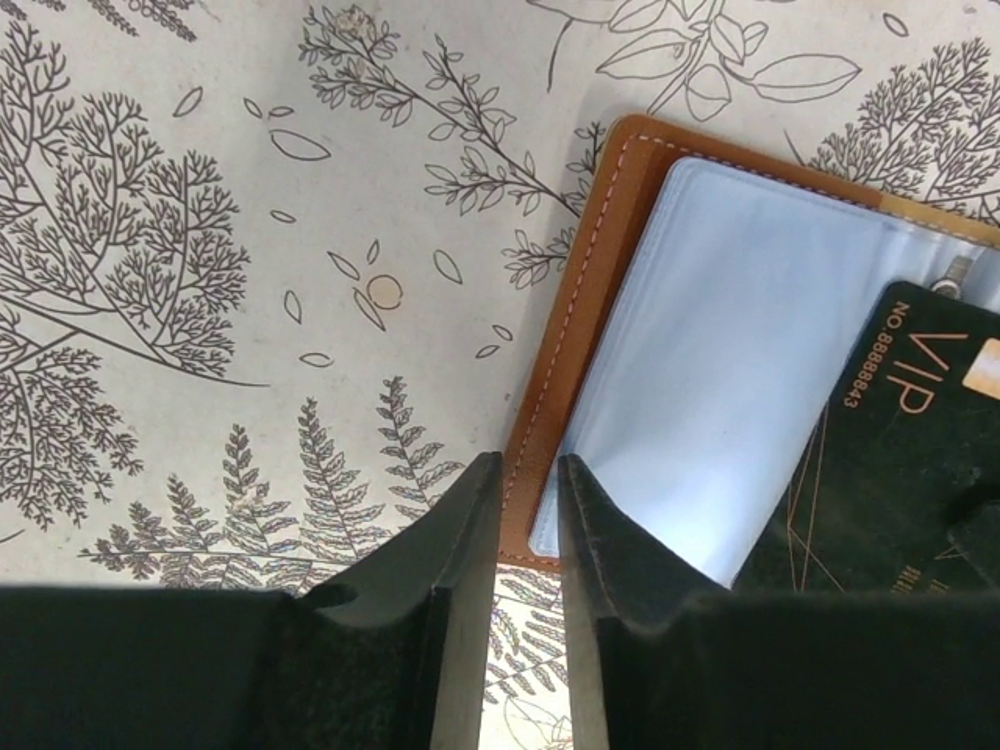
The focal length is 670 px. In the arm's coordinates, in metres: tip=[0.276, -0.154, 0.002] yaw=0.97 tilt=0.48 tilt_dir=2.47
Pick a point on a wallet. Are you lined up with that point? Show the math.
Wallet: pixel (767, 253)
Where the gripper would land: (529, 456)
Offset right in the image: about 0.048 m
Offset up in the image: about 0.046 m
Image right, in the arm's axes = (cos(yaw), sin(yaw)) = (cos(0.97), sin(0.97)) = (0.565, 0.825)
Image up, in the arm's axes = (-sin(yaw), cos(yaw)) = (-0.825, 0.565)
Move = offset right * image right + offset up * image up = 0.048 * (0.565, 0.825) + 0.046 * (-0.825, 0.565) = (-0.011, 0.066) m
New position = tip + move = (0.276, -0.154) + (-0.011, 0.066) = (0.265, -0.088) m
Length of the move = sqrt((-0.011)^2 + 0.066^2) = 0.067 m
Lined up (within 0.02 m)? 0.067 >= 0.02, so no
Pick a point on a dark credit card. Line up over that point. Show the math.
Dark credit card: pixel (980, 413)
Where the gripper would land: (529, 456)
Offset right in the image: about 0.095 m
Offset up in the image: about 0.014 m
Image right, in the arm's axes = (cos(yaw), sin(yaw)) = (cos(0.97), sin(0.97)) = (0.565, 0.825)
Image up, in the arm's axes = (-sin(yaw), cos(yaw)) = (-0.825, 0.565)
Move = offset right * image right + offset up * image up = 0.095 * (0.565, 0.825) + 0.014 * (-0.825, 0.565) = (0.042, 0.086) m
New position = tip + move = (0.276, -0.154) + (0.042, 0.086) = (0.318, -0.068) m
Length of the move = sqrt(0.042^2 + 0.086^2) = 0.096 m
Lined up before moving (within 0.02 m)? 0.096 >= 0.02, so no
